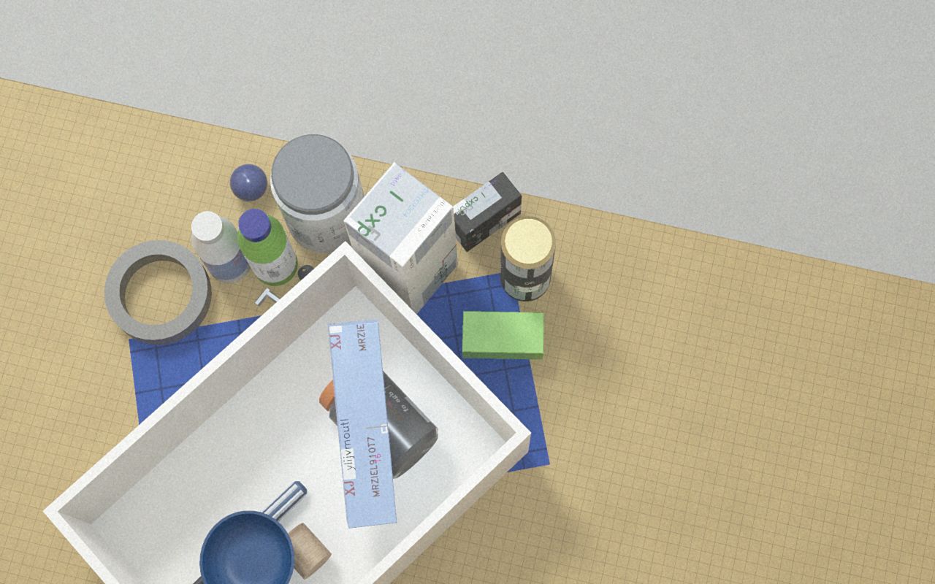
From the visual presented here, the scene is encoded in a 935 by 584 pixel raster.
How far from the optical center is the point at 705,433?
146.6 cm

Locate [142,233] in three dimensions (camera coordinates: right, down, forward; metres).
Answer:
(-0.347, -0.062, 1.531)

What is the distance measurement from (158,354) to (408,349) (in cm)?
26.1

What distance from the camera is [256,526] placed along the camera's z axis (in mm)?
1411

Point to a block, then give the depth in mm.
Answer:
[502, 335], 1464 mm

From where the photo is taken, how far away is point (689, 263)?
1512mm

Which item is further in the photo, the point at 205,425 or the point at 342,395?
the point at 205,425

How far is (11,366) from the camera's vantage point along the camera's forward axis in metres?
1.50

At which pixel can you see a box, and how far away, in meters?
(362, 423), 1.358 meters

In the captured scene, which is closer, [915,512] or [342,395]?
[342,395]

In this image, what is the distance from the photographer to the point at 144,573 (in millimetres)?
1435

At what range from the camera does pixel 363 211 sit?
1327mm

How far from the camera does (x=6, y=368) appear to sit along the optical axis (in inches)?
58.86

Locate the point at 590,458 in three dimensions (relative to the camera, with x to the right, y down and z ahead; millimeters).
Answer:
(125, 169, 1461)

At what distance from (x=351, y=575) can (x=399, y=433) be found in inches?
6.21

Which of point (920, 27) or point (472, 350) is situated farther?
point (920, 27)

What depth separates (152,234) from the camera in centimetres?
153.0

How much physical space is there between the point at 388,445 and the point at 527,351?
187mm

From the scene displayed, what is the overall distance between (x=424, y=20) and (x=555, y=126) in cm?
30.1
